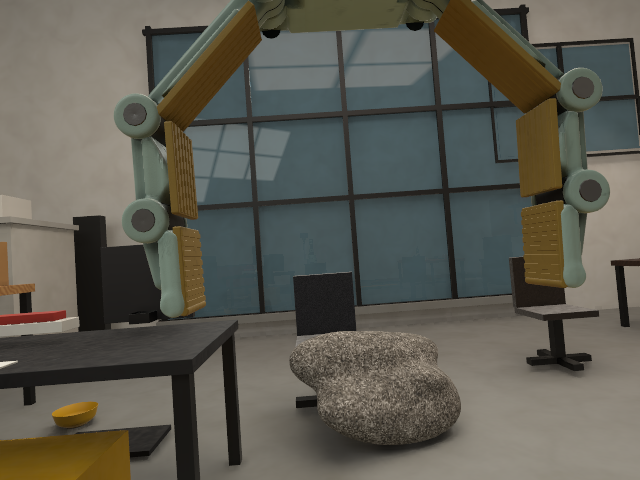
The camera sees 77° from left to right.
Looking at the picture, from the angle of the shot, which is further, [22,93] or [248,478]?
[22,93]

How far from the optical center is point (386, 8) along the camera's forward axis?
222 mm

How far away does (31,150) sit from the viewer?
5667 mm

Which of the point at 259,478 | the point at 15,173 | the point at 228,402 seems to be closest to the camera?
the point at 259,478

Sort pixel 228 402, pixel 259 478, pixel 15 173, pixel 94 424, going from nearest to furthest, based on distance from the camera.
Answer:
pixel 259 478
pixel 228 402
pixel 94 424
pixel 15 173

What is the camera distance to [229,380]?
6.901ft

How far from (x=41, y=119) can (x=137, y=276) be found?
200.55 inches

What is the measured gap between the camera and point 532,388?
2869 mm

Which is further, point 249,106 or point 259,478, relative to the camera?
point 249,106

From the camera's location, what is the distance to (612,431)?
7.072 ft

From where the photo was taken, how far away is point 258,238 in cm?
557.6

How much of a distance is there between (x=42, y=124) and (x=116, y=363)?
578.5 centimetres

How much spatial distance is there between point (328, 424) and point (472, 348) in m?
2.580

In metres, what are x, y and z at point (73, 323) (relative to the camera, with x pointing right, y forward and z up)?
(-1.197, 1.946, -0.406)

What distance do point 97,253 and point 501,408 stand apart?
4947mm

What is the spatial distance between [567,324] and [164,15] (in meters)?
6.858

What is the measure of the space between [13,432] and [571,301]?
21.215 ft

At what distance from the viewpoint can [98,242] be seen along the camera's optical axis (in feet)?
17.184

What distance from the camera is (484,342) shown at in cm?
431.6

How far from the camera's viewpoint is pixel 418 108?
5.706 m

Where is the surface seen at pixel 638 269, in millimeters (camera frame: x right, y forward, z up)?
(4603, 5790, -426)

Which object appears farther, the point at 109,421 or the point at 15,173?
the point at 15,173

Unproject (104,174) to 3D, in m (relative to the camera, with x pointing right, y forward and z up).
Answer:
(-3.053, 5.675, 0.928)
